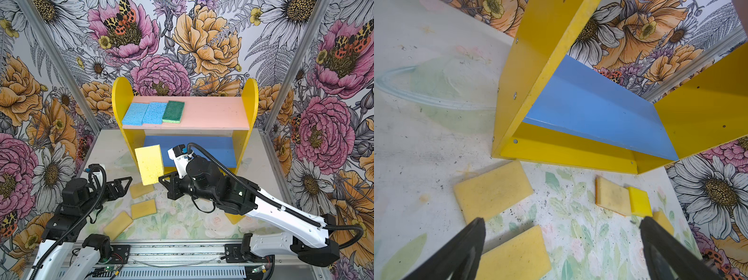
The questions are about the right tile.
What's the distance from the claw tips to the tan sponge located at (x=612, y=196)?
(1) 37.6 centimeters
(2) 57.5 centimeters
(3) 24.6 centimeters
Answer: (1) 37.6 centimeters
